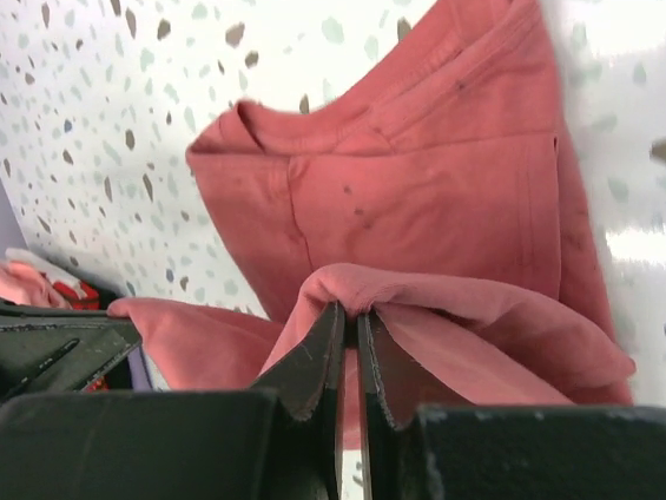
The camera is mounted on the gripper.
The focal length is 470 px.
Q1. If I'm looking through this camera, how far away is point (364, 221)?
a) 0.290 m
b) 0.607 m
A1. a

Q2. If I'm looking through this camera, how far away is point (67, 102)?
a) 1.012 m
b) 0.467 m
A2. b

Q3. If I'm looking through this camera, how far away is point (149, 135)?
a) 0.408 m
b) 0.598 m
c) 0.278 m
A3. a

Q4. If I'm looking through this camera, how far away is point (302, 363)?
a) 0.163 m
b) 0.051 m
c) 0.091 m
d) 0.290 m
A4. c

